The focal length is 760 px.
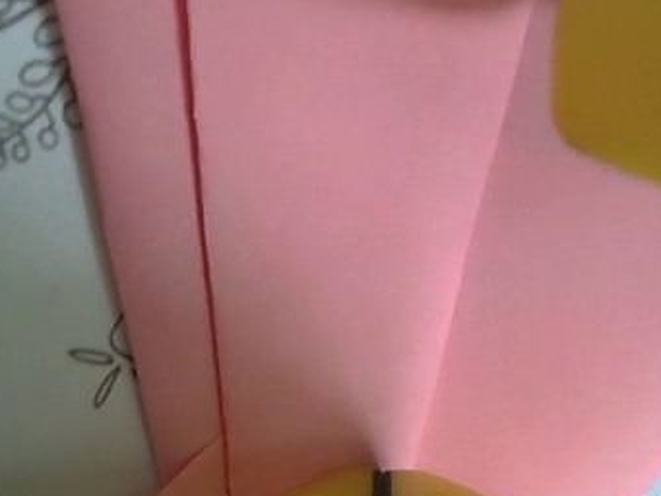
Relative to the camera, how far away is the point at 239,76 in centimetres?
7.0

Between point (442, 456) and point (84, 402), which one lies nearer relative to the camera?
point (84, 402)

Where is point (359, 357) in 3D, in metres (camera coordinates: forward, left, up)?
(0.088, -0.003, -0.013)

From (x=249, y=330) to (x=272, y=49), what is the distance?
2.8cm

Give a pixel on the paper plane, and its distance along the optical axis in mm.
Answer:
(359, 154), 81 mm

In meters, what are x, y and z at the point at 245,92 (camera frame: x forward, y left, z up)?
(0.070, 0.008, 0.015)

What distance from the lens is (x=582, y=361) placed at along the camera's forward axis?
11.1cm

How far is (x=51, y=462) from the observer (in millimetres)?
68

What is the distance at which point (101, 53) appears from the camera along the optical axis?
0.062 metres

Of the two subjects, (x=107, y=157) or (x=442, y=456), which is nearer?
(x=107, y=157)

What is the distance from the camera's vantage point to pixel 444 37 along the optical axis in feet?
0.277

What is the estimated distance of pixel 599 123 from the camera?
59 millimetres

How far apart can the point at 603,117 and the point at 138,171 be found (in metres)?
0.039

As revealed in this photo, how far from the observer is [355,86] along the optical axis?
0.257 feet

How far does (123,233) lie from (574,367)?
0.072 meters

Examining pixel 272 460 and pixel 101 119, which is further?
pixel 272 460

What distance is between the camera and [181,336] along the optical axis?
7.3cm
